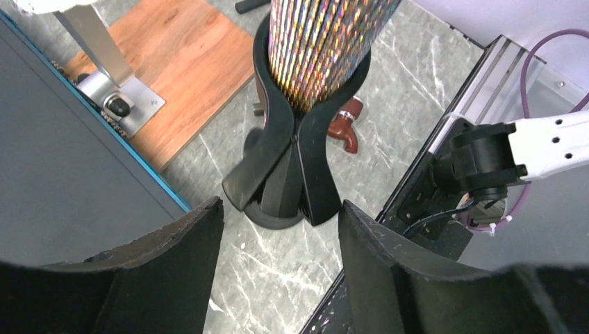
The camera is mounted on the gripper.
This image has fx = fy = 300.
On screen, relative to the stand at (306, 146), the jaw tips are lower.
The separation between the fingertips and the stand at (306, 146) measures 39 mm.
